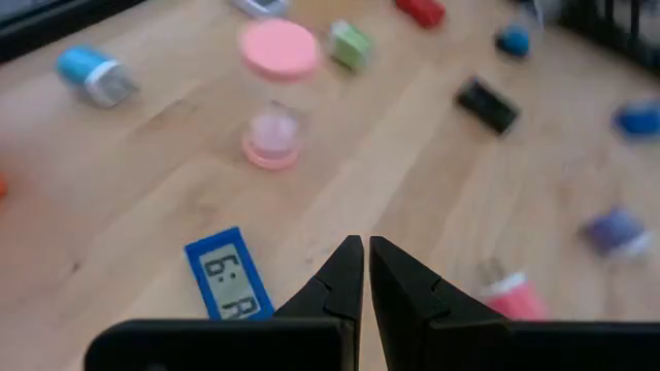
**For the longest reach from an image edge to the blue timer, should the arm enter from the right or left edge?**
right

**A rope from the camera is just long enough to reach the blue timer. Would it reach the pink hourglass too?**
no

**Is it correct to say that the blue timer sits farther from the camera than the pink hourglass?**
no

**Which of the pink hourglass or the blue timer would a wiper moving downward from the image's top border reach sooner?**
the pink hourglass

**Would tapping the blue timer from the left move it closer to the middle of the image?**
yes

